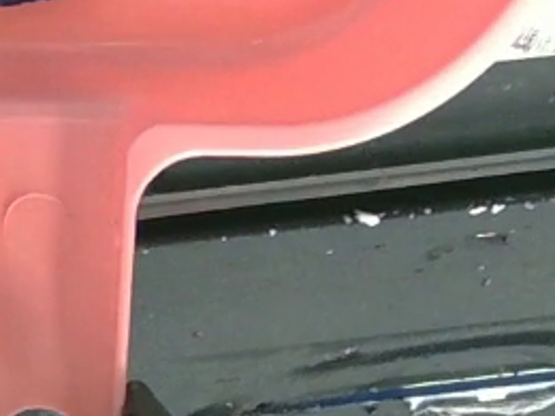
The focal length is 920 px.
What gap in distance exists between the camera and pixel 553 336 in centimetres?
27.4

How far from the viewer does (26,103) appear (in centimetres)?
11.6

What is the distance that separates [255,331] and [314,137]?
0.134 meters

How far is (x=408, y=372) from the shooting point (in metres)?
0.269

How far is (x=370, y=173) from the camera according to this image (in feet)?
0.774

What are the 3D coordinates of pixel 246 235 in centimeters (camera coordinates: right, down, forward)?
(-0.8, 0.7, 23.1)

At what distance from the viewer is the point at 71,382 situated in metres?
0.123

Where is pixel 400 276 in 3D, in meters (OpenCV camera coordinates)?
(0.030, 0.018, 0.250)

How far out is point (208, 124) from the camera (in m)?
0.120

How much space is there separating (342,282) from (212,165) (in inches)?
1.91

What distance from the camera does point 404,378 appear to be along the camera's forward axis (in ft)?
0.887

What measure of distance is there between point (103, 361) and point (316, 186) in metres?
0.118

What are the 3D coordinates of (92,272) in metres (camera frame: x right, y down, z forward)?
(-0.024, 0.008, 0.120)

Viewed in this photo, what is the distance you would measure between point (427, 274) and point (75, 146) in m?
0.152

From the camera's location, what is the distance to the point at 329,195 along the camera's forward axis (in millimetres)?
236

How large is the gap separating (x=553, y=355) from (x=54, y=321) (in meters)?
0.189

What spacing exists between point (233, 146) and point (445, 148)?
0.122m

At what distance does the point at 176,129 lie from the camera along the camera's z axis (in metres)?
0.118
